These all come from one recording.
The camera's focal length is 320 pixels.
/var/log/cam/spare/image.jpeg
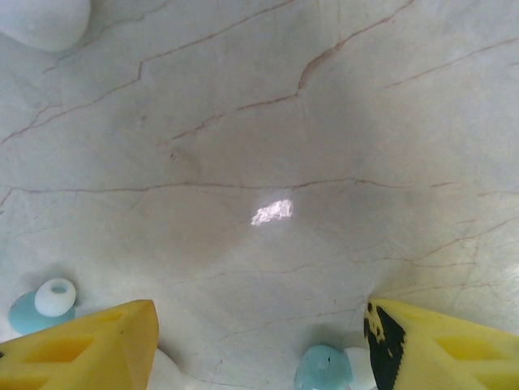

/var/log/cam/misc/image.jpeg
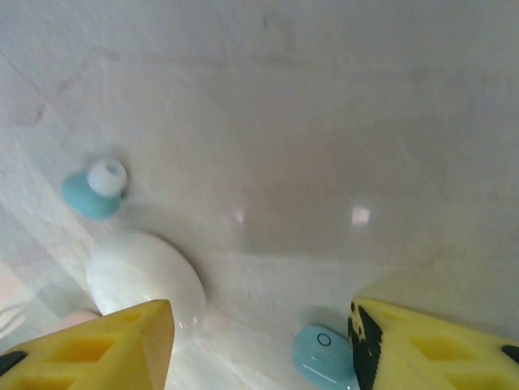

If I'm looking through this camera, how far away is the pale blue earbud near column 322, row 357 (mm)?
96 mm

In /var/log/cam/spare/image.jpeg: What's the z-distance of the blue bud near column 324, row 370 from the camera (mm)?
95 mm

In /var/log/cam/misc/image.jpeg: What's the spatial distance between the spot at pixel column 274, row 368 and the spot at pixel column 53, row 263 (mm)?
134 mm

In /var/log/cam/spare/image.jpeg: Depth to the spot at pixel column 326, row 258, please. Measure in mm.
84 mm

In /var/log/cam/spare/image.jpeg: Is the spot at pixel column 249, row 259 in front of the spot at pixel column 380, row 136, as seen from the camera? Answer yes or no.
no

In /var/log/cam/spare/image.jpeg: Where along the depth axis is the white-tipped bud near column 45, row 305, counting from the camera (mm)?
105 mm

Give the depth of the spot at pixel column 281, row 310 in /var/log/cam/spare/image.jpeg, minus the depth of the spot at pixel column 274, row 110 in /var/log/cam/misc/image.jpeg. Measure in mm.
22 mm

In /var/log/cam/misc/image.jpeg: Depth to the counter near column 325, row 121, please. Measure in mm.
72 mm

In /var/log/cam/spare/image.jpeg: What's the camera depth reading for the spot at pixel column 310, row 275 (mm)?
89 mm

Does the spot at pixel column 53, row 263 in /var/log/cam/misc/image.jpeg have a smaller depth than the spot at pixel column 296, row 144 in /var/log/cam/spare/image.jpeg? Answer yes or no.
no

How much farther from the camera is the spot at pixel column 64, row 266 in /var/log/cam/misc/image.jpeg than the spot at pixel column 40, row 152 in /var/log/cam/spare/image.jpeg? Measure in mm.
84 mm

